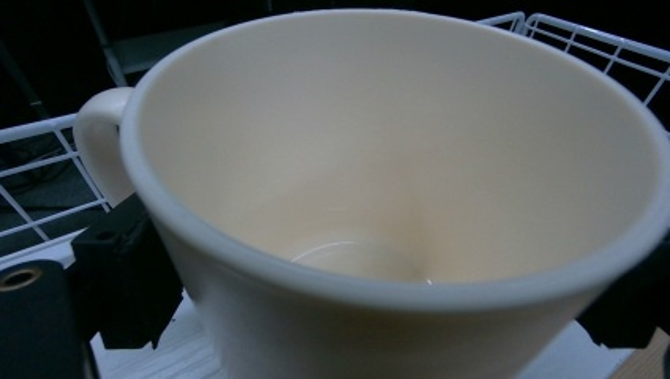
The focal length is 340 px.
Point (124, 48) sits 160.0 centimetres from the camera.
